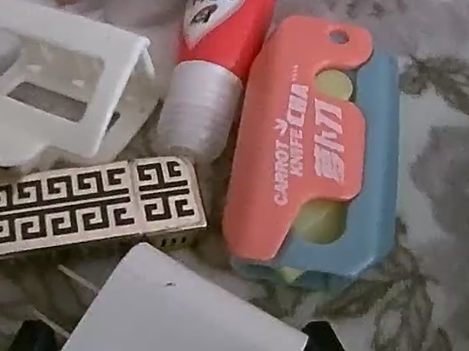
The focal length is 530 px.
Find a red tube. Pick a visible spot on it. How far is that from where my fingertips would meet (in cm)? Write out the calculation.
Where the fingertips would meet: at (174, 338), depth ~ 12.9 cm
Red tube: at (228, 9), depth ~ 13.8 cm
Ahead = object depth - fingertip depth = 13.8 - 12.9 = 0.9 cm
Right of the fingertips ~ 1.5 cm
Down from the fingertips ~ -8.7 cm
Distance = sqrt(ahead**2 + right**2 + down**2) = sqrt(0.9**2 + 1.5**2 + (-8.7)**2) = 8.9 cm
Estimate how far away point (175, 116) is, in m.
0.135
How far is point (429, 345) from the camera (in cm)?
11.9
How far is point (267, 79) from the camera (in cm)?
12.9
